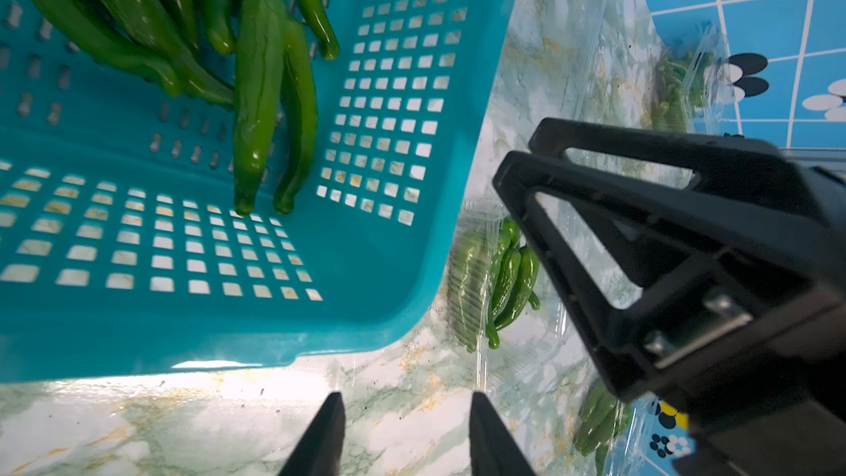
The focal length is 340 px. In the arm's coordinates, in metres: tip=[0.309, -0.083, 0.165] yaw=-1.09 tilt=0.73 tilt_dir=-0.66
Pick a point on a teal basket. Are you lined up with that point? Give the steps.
Teal basket: pixel (78, 259)
Spot straight below the gripper: (310, 332)
Offset right in the picture ≈ -0.066 m
Offset up in the picture ≈ 0.034 m
Picture right, in the arm's axes = (cos(yaw), sin(yaw)) = (cos(-1.09), sin(-1.09)) = (0.462, -0.887)
Picture up, in the arm's axes = (-sin(yaw), cos(yaw)) = (0.887, 0.462)
Move = offset right · picture right + offset up · picture up = -0.066 · (0.462, -0.887) + 0.034 · (0.887, 0.462) = (0.000, 0.074) m
Target = tip + move = (0.309, -0.083) + (0.000, 0.074) = (0.309, -0.009) m
Distance to move = √(0.000² + 0.074²) = 0.074 m
Lined up (within 0.02 m)? 0.074 ≥ 0.02, so no
